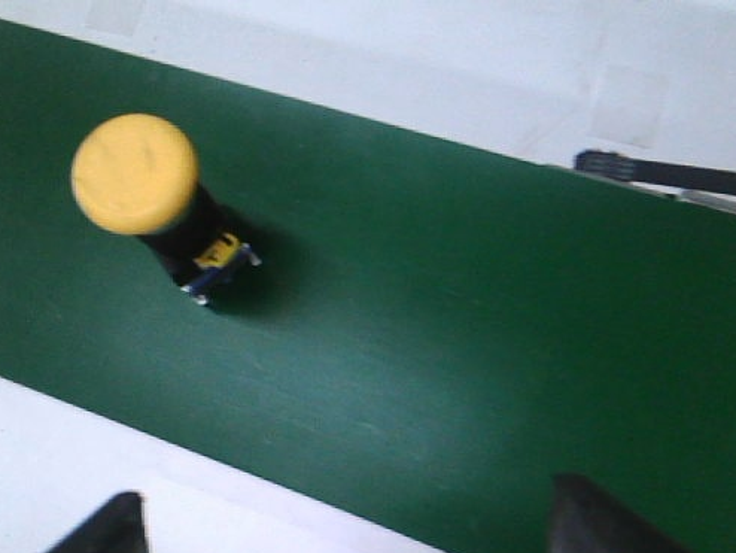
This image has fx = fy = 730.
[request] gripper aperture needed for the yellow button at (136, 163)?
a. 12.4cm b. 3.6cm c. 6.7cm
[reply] b
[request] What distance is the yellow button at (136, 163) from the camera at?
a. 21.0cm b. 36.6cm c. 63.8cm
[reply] a
